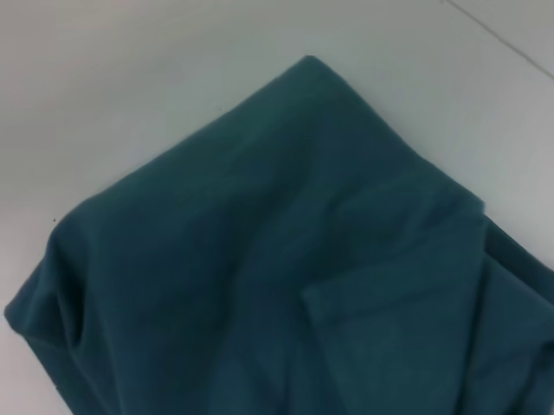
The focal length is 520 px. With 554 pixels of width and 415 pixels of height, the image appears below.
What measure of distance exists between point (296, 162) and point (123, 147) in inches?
4.78

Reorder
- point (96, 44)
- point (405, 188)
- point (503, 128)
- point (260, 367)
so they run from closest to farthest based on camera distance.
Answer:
point (260, 367) → point (405, 188) → point (503, 128) → point (96, 44)

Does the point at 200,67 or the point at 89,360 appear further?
the point at 200,67

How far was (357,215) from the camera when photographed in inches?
11.71

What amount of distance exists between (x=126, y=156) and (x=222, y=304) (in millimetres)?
131

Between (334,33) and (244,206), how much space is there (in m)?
0.172

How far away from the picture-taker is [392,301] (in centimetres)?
27.5

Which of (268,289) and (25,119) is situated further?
(25,119)

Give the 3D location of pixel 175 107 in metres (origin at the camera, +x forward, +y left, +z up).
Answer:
(0.368, 0.075, 0.072)

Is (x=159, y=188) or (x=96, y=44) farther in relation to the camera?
(x=96, y=44)

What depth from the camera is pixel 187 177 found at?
1.013 ft

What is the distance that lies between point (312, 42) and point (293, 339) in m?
0.227

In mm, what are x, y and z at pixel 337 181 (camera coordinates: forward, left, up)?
(309, -32, 17)

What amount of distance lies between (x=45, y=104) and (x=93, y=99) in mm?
34

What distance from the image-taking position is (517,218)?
0.318 metres

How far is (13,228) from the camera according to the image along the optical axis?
32.5 cm

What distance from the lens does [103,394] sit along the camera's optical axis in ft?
0.862

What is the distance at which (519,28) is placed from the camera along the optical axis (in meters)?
0.387

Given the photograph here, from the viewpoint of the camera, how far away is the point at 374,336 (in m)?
0.269

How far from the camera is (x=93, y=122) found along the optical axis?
1.195 feet

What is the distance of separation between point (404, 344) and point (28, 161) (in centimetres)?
26.2

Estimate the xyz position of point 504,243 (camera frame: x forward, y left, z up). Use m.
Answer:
(0.299, -0.125, -0.019)

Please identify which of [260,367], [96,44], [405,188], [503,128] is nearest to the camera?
[260,367]
